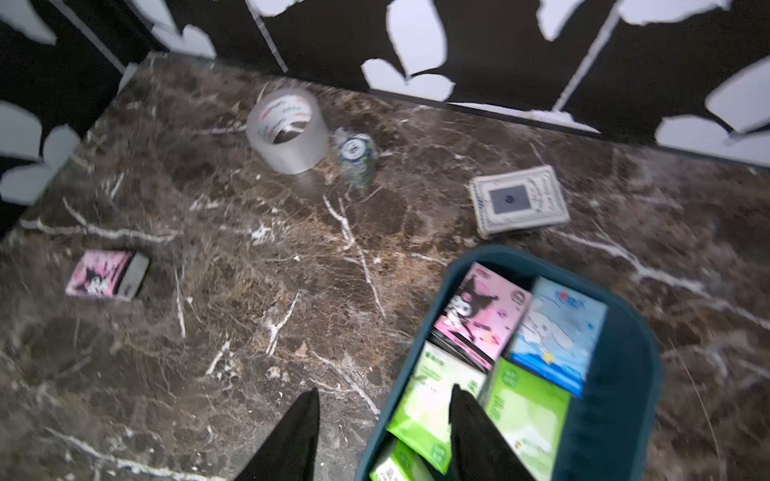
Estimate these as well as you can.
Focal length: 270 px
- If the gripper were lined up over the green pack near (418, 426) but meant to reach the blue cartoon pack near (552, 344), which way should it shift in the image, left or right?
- Right.
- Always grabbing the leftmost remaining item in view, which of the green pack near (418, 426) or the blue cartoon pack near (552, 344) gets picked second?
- The blue cartoon pack.
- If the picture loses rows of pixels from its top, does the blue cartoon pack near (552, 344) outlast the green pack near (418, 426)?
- No.
